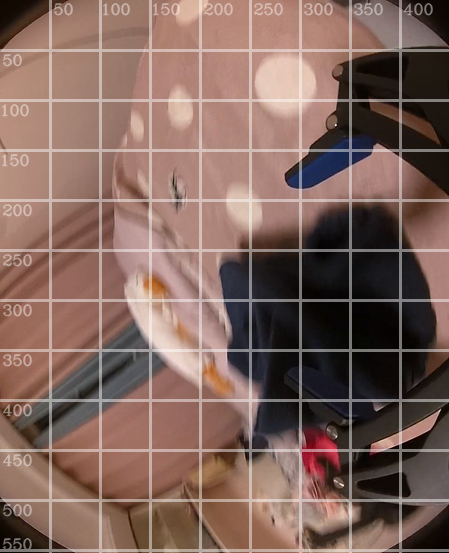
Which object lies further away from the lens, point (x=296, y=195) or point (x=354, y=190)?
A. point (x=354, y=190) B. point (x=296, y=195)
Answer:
B.
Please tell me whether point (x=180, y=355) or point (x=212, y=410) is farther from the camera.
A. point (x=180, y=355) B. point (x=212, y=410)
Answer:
B.
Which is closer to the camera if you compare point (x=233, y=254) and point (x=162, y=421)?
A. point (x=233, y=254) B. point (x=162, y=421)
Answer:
A.
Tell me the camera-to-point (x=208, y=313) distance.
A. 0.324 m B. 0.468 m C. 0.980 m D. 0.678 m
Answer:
D.
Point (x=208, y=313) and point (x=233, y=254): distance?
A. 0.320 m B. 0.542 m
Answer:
A.
